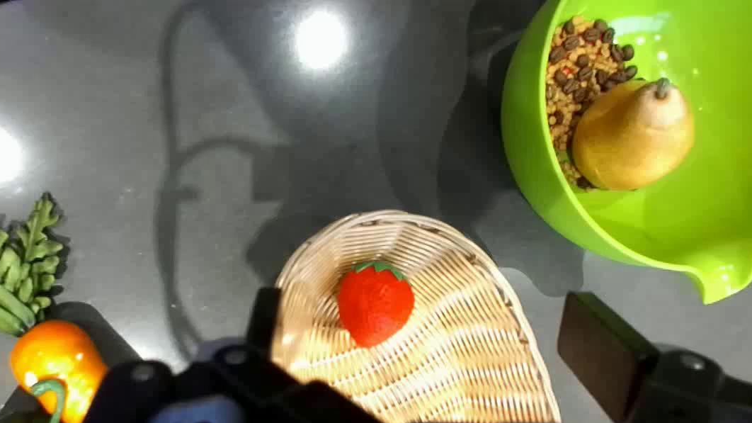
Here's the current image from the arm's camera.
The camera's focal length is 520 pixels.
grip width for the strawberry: 5 centimeters
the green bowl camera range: 29 centimeters
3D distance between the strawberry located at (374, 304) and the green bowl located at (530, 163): 12 centimeters
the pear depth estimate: 30 centimeters
